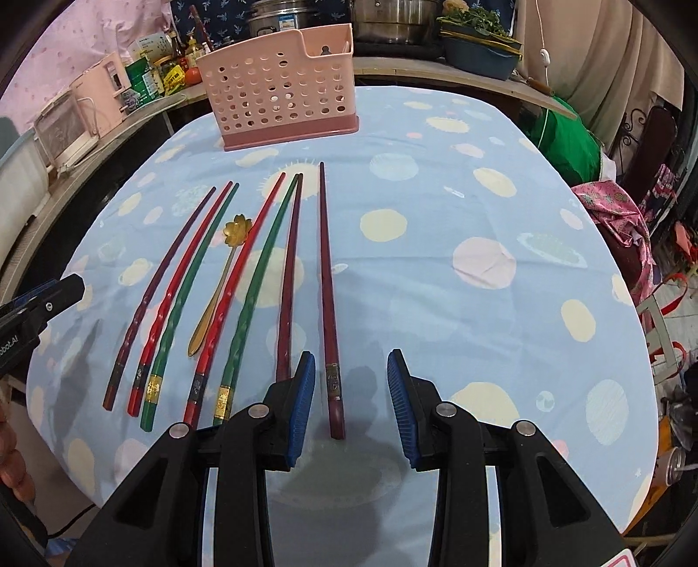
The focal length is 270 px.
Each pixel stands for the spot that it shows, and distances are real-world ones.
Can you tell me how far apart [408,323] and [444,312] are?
2.4 cm

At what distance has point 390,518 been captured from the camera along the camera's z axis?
0.319ft

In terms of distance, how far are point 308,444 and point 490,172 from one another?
287mm

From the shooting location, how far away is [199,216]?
228mm

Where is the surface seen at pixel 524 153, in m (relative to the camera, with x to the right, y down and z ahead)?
(0.231, -0.186, 0.270)

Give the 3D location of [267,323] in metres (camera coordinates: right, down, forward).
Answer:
(-0.052, 0.019, 0.161)

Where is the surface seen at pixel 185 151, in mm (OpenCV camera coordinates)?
(-273, -234, 338)

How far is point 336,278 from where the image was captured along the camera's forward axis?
176 millimetres

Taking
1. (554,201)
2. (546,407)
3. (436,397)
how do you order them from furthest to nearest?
(554,201) > (546,407) > (436,397)

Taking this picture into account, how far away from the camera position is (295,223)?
206 mm

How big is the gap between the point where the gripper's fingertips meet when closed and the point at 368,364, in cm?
1.7

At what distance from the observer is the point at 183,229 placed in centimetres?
22.1

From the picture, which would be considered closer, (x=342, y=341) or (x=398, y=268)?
(x=342, y=341)

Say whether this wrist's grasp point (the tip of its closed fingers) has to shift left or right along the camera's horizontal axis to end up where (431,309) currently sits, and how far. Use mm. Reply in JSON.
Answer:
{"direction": "right", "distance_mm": 47}

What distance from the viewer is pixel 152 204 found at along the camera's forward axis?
258 millimetres

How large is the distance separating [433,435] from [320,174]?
0.237 metres

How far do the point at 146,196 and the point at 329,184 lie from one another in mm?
267

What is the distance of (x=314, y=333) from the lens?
0.511 ft

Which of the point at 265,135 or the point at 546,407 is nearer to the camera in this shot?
the point at 546,407

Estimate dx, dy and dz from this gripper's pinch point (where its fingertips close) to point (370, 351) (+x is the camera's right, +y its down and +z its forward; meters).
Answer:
(0.010, -0.004, 0.018)

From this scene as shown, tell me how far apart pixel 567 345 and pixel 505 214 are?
12.2 cm

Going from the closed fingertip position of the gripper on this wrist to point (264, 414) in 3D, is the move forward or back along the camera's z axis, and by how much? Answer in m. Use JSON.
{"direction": "back", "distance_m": 0.055}

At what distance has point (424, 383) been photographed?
0.307ft

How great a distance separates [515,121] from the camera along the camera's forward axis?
1.851ft

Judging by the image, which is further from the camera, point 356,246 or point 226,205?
point 226,205

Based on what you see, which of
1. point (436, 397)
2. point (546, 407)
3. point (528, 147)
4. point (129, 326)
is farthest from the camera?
point (528, 147)

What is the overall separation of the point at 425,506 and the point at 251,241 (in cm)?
21.0
